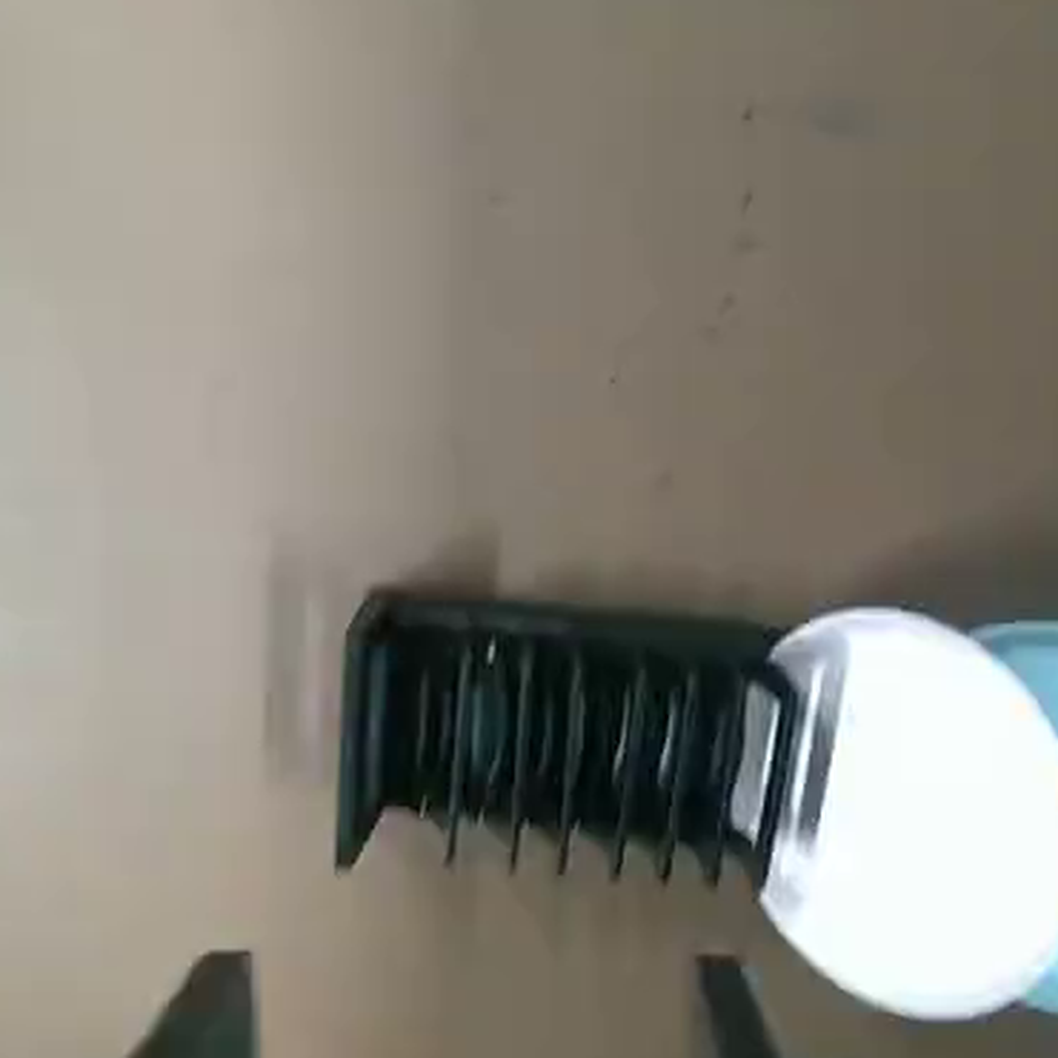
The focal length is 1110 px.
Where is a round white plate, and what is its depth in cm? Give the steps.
Pixel: (930, 842)
Edge pixels: (917, 1015), (935, 621)
Size in pixels = sqrt((935 - 917)**2 + (1015 - 621)**2) = 394 px
True size ~ 18.0 cm
Distance from the camera = focal length * true size / size in pixels = 1110 * 18.0 / 394 = 50.7 cm
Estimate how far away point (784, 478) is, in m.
0.548
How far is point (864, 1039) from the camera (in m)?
0.634
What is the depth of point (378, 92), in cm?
50.3
